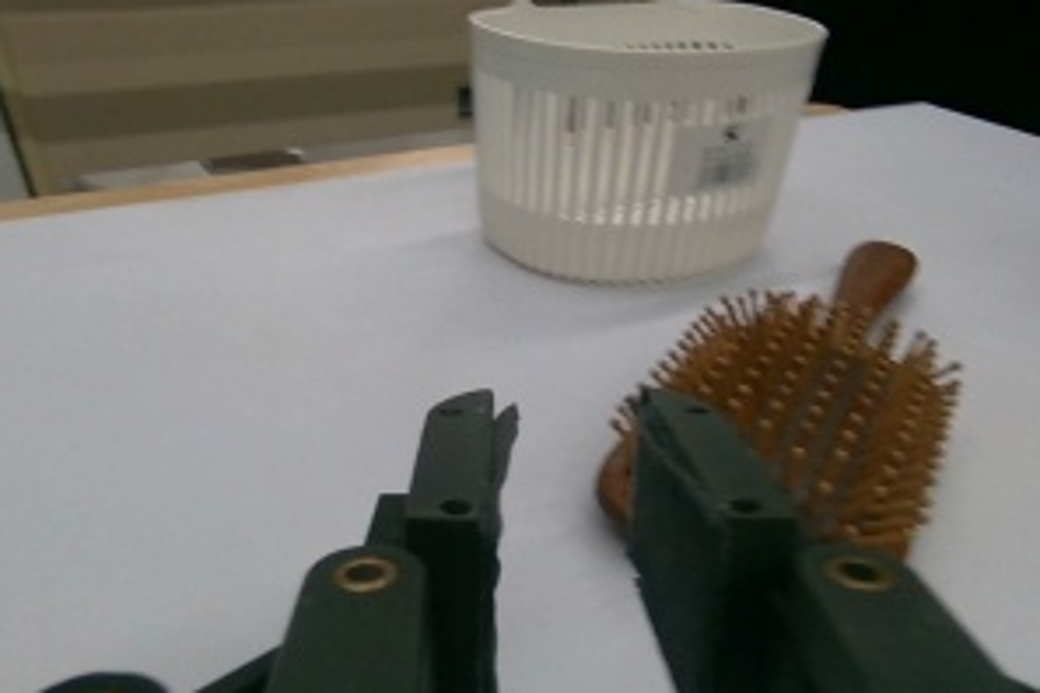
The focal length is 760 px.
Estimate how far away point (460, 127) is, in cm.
159.8
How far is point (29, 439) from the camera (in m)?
0.247
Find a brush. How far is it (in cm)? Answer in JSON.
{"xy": [828, 390], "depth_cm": 22.4}
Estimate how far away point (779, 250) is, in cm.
38.6
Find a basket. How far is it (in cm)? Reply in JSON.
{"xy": [639, 96], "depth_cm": 28.9}
